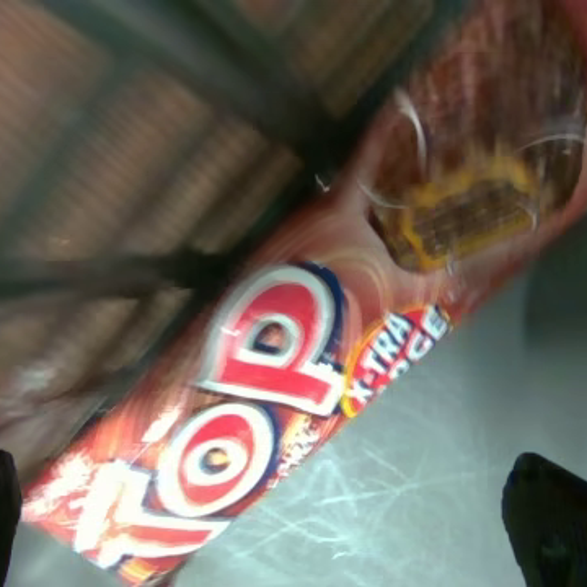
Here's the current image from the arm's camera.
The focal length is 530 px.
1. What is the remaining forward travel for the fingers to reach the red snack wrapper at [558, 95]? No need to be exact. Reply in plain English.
The fingertips would draw level with the red snack wrapper at [558, 95] after a forward move of 4 centimetres.
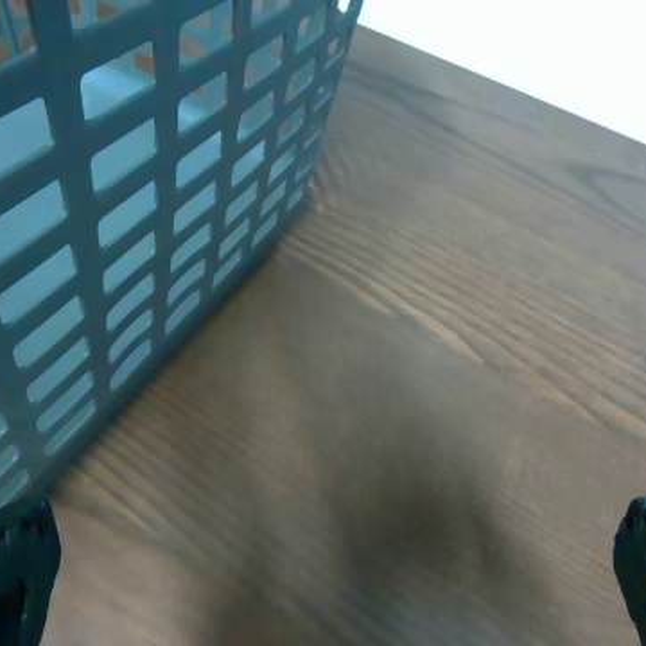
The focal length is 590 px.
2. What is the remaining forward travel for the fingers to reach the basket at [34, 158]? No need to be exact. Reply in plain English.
The fingertips would draw level with the basket at [34, 158] after a forward move of 6 centimetres.
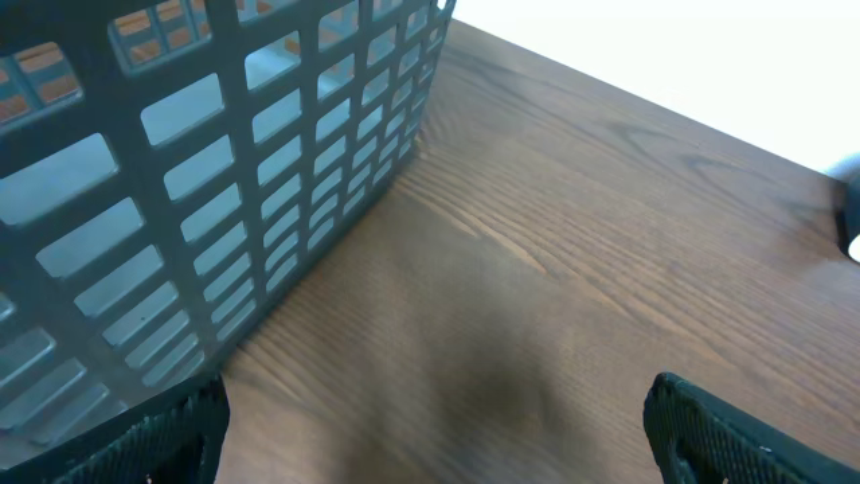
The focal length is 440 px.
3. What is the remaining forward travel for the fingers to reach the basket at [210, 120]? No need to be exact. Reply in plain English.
The fingertips would draw level with the basket at [210, 120] after a forward move of 6 centimetres.
